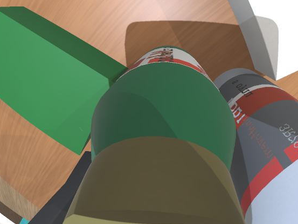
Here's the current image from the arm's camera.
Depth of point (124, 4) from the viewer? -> 9 cm
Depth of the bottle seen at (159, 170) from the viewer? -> 2 cm
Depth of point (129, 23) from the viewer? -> 10 cm
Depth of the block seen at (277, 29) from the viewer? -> 6 cm
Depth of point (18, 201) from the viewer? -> 23 cm
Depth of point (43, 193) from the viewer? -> 20 cm
